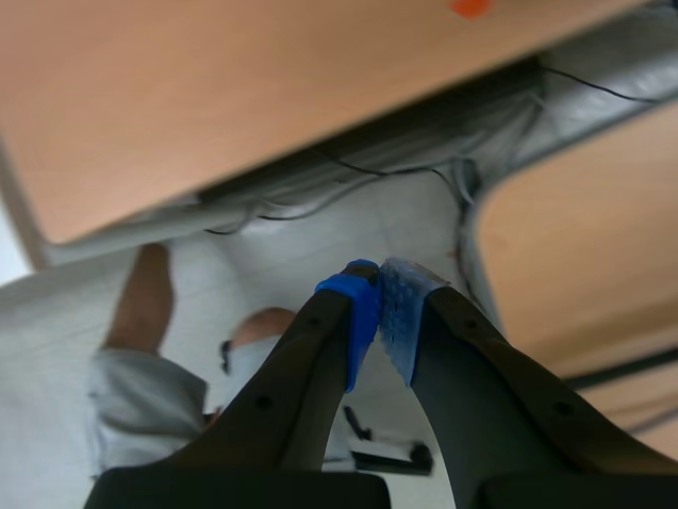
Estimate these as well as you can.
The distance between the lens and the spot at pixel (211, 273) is 126 centimeters.
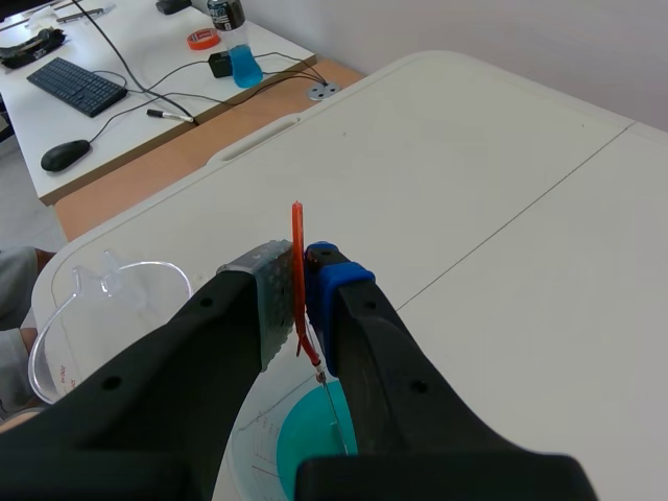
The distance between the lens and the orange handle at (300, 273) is 12 centimeters.
